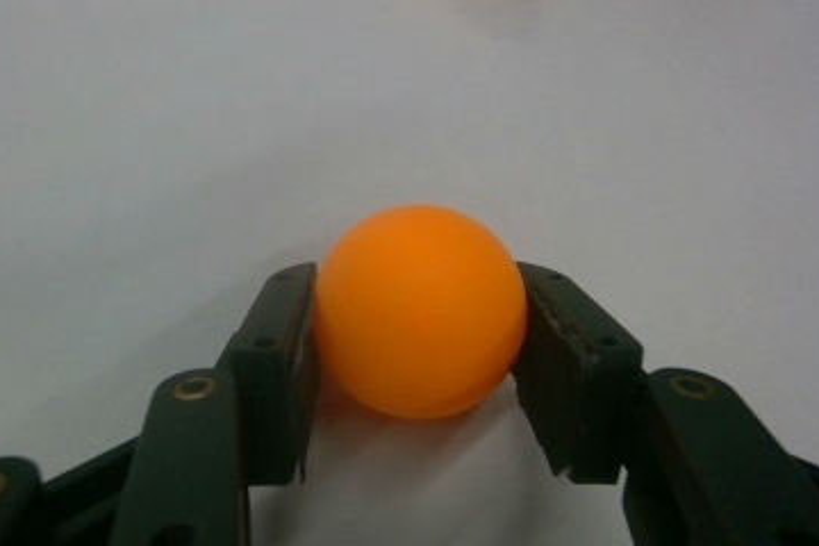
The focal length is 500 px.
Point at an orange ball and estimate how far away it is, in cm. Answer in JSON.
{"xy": [422, 294], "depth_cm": 7.2}
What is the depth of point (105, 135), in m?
0.137
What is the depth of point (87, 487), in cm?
6.1
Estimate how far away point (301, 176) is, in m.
0.138
